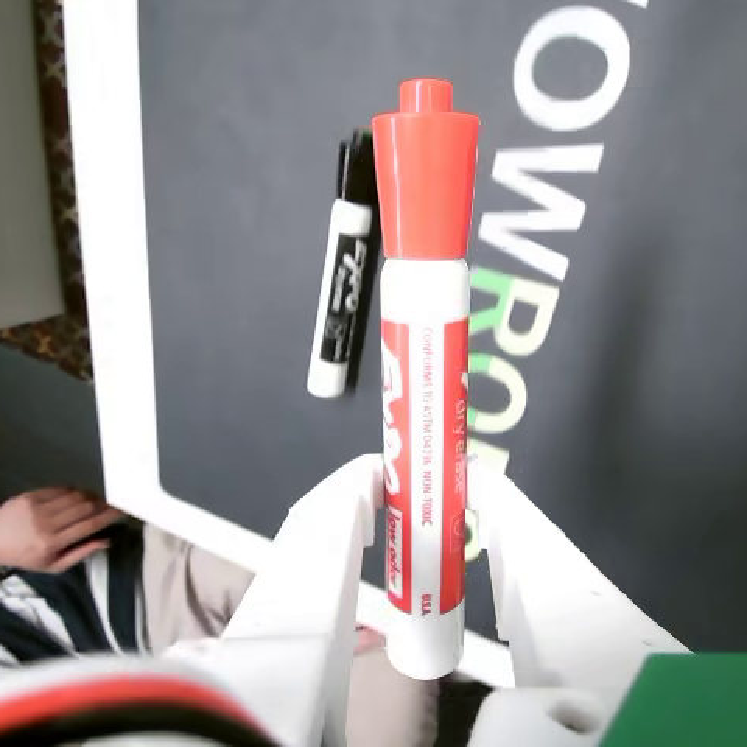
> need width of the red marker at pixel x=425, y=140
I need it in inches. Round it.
1 inch
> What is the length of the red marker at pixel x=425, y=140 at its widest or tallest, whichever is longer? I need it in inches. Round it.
6 inches
